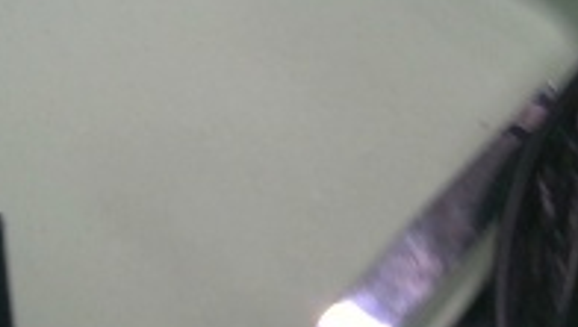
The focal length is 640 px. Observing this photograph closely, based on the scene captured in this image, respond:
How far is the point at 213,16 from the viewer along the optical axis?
0.197m

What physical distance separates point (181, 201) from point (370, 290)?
0.055 meters

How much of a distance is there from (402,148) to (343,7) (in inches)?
1.93

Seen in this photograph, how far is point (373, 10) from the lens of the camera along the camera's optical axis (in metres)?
0.197

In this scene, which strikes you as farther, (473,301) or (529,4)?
(529,4)

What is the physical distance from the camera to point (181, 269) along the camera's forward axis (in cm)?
16.5

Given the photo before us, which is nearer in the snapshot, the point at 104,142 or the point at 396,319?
the point at 396,319

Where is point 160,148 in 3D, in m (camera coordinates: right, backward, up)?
(-0.036, -0.179, 0.004)

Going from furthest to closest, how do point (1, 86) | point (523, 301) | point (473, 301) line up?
point (1, 86) → point (473, 301) → point (523, 301)

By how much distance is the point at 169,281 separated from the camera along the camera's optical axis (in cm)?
16.4

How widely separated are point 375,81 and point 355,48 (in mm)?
12

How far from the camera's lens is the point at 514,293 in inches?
5.55

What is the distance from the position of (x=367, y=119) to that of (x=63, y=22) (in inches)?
3.88

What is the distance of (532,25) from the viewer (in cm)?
19.3

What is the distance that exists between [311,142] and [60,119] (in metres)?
0.073

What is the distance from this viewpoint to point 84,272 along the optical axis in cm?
16.5

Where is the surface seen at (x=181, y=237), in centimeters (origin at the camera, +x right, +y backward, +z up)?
(-2.9, -16.8, -2.0)

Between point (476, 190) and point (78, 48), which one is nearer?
point (476, 190)

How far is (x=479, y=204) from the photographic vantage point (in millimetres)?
170

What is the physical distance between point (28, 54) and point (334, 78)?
0.094 meters

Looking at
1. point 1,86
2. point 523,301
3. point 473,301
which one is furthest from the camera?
point 1,86

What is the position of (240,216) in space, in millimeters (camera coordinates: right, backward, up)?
(-13, -171, -14)

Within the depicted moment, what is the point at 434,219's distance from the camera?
0.169 metres
